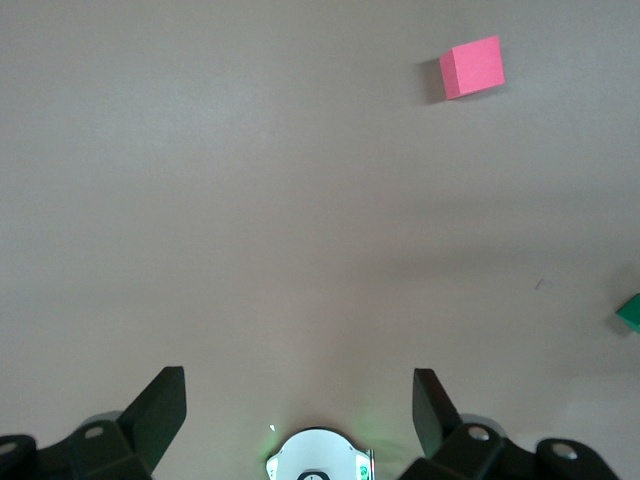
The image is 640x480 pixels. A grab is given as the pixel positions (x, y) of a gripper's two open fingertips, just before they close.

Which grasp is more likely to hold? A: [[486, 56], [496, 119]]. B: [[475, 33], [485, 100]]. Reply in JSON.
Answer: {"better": "B", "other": "finger_hits_object"}

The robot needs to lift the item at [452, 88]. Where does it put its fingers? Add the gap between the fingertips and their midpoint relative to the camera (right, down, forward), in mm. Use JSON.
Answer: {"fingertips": [[446, 45], [493, 91]], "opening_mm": 90, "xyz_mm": [201, -239, 524]}

